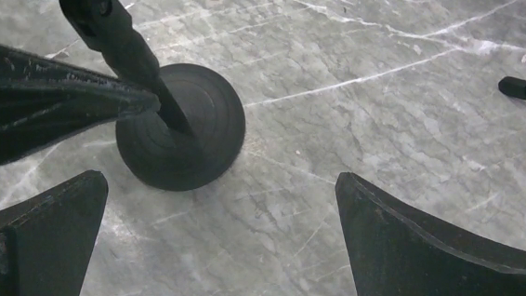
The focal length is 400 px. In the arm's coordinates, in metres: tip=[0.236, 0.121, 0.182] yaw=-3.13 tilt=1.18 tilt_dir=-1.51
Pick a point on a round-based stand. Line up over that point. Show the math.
Round-based stand: at (175, 164)
Where the gripper would land: (253, 224)
Offset right in the picture ≈ -0.062 m
Offset up in the picture ≈ 0.047 m
Picture right, in the arm's axes = (cos(yaw), sin(yaw)) = (cos(-3.13), sin(-3.13)) = (-1.000, -0.012)
Picture up, in the arm's axes = (-sin(yaw), cos(yaw)) = (0.012, -1.000)
Move = offset right · picture right + offset up · picture up = -0.062 · (-1.000, -0.012) + 0.047 · (0.012, -1.000) = (0.063, -0.046) m
Goal = tip + move = (0.236, 0.121) + (0.063, -0.046) = (0.299, 0.075) m
Length of the move = √(0.063² + (-0.046)²) = 0.078 m
Lined up before the move (within 0.02 m)? 0.078 ≥ 0.02, so no
